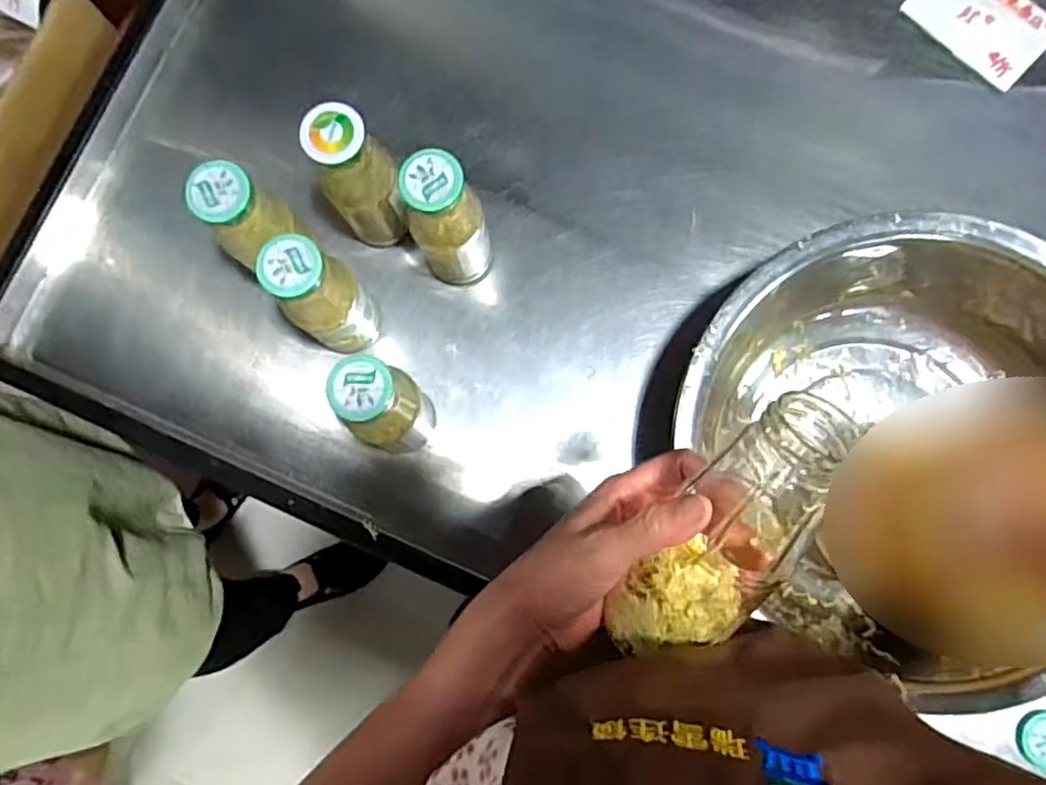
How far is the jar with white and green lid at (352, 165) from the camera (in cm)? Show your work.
Edges: (308, 110), (402, 241)
Physical span ≈ 14.4 cm
Span in pixels = √((402 − 308)² + (241 − 110)²) = 161 px
Focal length ≈ 700 px
Distance = focal length × physical span / span in pixels = 700 × 14.4 / 161 = 62.6 cm
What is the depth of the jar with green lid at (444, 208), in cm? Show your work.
Edges: (421, 149), (467, 285)
Physical span ≈ 12.6 cm
Span in pixels = √((467 − 421)² + (285 − 149)²) = 144 px
Distance = focal length × physical span / span in pixels = 700 × 12.6 / 144 = 61.2 cm
